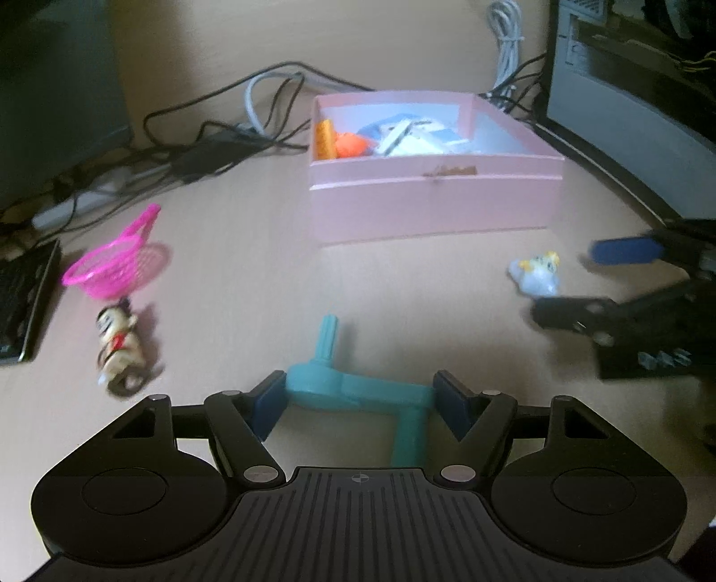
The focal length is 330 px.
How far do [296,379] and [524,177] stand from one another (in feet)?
0.685

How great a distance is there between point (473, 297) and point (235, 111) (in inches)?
15.39

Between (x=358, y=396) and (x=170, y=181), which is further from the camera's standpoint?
(x=170, y=181)

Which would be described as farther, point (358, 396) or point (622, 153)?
point (622, 153)

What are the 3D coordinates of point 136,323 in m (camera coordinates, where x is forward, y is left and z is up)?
(0.203, 0.161, -0.020)

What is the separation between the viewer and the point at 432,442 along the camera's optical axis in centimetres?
14.0

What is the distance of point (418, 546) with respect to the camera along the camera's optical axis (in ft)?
0.137

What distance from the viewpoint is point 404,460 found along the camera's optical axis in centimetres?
12.4

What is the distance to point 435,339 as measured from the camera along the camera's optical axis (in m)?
0.186

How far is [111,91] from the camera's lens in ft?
0.684

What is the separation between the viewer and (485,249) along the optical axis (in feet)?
0.777

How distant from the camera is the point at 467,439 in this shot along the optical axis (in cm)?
7.5

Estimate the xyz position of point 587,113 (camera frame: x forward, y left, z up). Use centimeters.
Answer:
(30.0, -28.6, 22.9)

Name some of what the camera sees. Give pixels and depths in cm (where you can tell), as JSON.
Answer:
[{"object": "pink box", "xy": [430, 202], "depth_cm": 22.7}, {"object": "keyboard", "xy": [23, 300]}, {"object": "teal crank-shaped toy", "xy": [358, 394], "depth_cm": 13.4}, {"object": "pink toy net", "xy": [119, 262]}]

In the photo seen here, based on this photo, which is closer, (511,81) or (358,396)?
(358,396)

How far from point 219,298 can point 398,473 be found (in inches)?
7.44

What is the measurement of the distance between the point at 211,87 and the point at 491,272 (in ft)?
1.341

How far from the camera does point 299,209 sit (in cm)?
28.3
